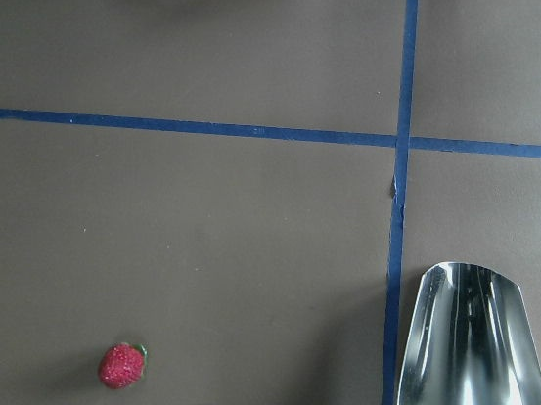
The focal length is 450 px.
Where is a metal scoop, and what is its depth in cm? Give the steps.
Location: (471, 355)
Endpoints: (409, 333), (530, 333)
Size in the image = 530 - 409 = 121 px
Physical size ~ 8.4 cm
Depth = focal length * physical size / size in the image = 450 * 8.4 / 121 = 31.2 cm
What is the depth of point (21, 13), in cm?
41.9
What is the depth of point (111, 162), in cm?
38.5
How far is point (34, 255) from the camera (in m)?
0.38
